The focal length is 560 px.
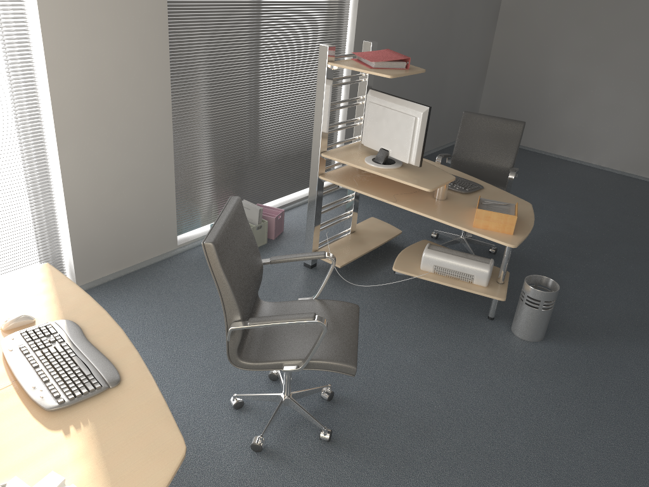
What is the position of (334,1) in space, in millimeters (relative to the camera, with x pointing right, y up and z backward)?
(88, 2034, -4728)

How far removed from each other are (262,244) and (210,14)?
1.69 metres

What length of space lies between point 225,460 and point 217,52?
2729 mm

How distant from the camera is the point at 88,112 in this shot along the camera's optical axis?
3273mm

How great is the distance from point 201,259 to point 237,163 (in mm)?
858

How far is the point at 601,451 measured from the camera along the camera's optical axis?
2760 mm

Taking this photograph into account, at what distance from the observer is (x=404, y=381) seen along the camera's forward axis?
3105 millimetres

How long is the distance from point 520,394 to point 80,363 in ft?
7.46

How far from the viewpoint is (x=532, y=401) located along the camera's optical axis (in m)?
3.04

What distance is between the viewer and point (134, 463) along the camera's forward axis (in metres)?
1.59

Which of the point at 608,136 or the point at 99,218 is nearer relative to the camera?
the point at 99,218

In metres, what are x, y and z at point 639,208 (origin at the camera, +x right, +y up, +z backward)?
(3.26, 0.36, -5.82)

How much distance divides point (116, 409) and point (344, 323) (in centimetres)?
114

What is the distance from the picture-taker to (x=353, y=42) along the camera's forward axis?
502cm

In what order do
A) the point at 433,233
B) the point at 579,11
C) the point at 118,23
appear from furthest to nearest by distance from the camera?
the point at 579,11
the point at 433,233
the point at 118,23

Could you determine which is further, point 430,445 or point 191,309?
point 191,309

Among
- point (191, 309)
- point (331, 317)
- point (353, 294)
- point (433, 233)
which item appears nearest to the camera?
point (331, 317)

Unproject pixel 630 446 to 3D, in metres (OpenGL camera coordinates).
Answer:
(1.53, -1.01, -2.81)

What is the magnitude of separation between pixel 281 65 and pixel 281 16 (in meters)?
0.37

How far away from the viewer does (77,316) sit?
218 centimetres

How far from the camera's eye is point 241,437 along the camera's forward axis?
2651 mm

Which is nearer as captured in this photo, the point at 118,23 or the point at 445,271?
the point at 118,23

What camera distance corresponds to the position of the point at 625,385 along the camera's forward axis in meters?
3.23
